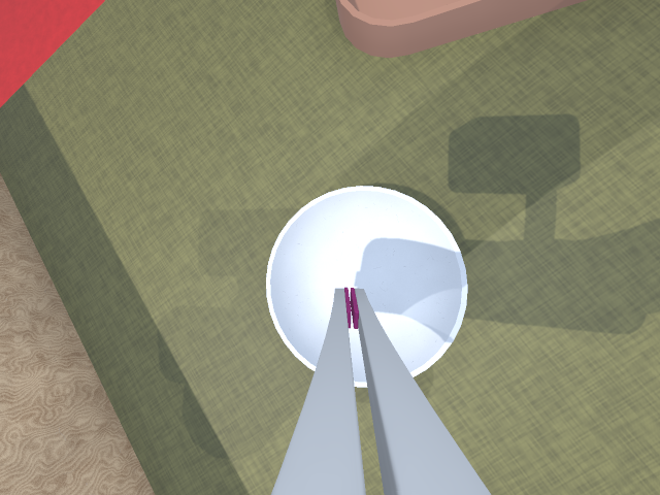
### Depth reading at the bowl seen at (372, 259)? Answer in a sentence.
I'd say 6.7 inches.

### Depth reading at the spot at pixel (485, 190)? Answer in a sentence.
I'd say 6.5 inches.

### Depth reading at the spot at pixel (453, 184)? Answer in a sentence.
I'd say 6.6 inches.

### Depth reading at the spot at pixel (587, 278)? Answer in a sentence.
I'd say 5.9 inches.

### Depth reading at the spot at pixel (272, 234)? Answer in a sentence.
I'd say 7.5 inches.

